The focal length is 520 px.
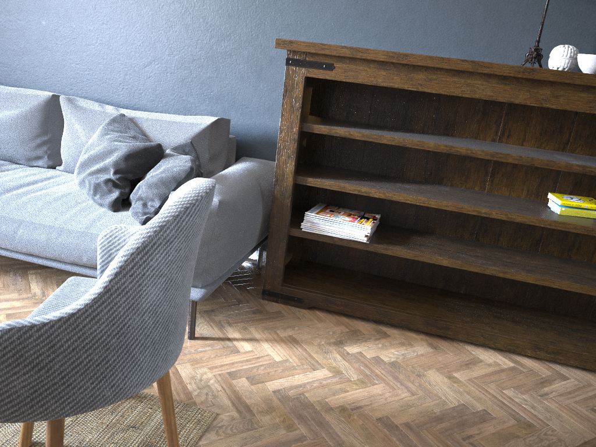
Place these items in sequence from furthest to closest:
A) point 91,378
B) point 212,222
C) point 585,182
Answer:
point 585,182 → point 212,222 → point 91,378

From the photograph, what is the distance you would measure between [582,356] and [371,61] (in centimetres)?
148

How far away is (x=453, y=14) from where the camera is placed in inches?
89.9

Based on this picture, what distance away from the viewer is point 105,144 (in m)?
2.20

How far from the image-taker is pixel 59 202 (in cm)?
219

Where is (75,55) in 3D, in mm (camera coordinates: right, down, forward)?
(-1215, -964, 2825)

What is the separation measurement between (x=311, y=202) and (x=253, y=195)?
503 mm

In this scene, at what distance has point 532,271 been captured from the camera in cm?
218

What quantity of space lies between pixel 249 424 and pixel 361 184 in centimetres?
111

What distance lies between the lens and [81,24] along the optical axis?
9.07 feet

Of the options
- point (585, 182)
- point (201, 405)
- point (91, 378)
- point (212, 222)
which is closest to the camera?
point (91, 378)

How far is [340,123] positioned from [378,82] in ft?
1.18

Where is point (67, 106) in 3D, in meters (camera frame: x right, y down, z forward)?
(-1.14, -0.62, 2.55)

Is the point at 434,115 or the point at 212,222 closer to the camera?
the point at 212,222

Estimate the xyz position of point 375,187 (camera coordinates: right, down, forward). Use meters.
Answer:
(0.34, -0.19, 2.25)

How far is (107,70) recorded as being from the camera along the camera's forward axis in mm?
2799

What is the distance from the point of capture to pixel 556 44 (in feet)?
7.26

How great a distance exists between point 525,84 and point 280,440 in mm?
1517

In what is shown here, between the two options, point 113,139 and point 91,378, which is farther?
point 113,139

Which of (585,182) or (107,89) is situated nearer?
(585,182)

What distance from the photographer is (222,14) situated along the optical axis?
8.37 ft

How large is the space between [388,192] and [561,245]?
90cm

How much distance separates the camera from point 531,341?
7.16 feet
